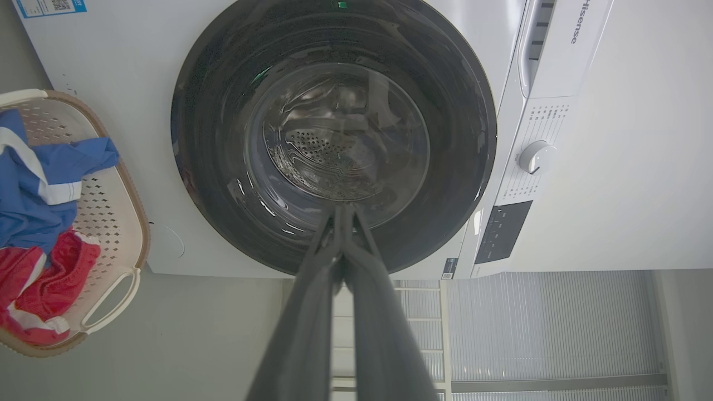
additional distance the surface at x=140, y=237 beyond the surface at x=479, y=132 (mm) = 70
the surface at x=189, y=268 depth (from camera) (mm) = 624
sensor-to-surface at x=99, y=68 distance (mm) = 395
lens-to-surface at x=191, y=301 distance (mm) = 825
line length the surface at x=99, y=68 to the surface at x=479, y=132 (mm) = 577
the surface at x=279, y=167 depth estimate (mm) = 525
